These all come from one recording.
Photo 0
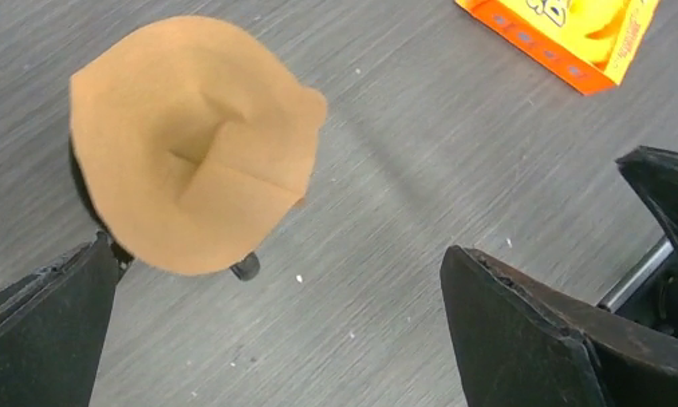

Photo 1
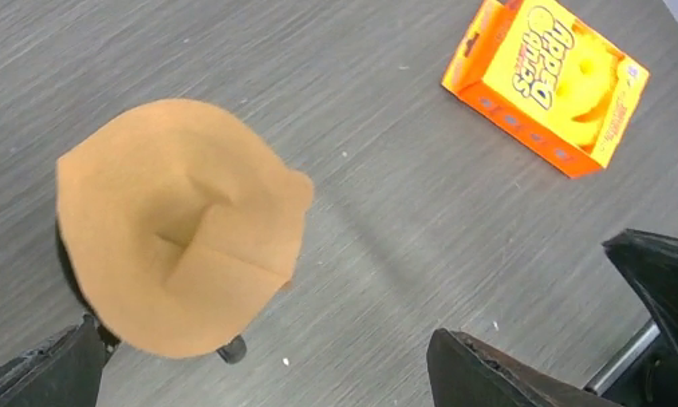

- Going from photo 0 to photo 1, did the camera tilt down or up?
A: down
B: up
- B
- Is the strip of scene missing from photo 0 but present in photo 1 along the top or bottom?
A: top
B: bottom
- A
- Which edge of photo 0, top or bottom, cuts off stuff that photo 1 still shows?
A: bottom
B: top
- B
